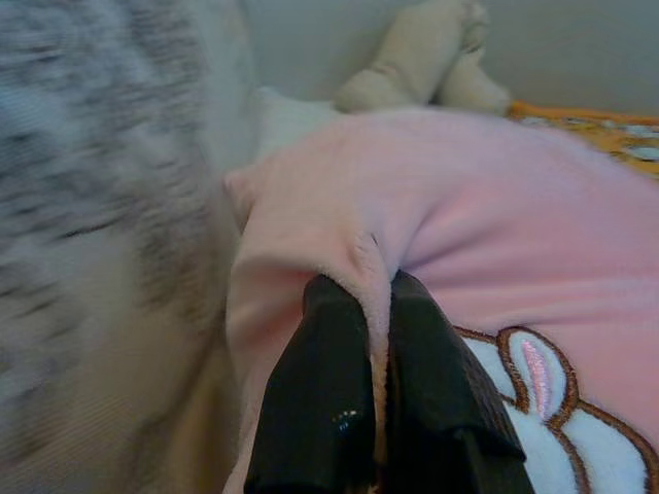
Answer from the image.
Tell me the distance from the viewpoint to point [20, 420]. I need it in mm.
130 mm
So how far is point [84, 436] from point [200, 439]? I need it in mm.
90 mm
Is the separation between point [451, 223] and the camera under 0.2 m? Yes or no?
Yes
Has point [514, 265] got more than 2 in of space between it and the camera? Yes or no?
Yes
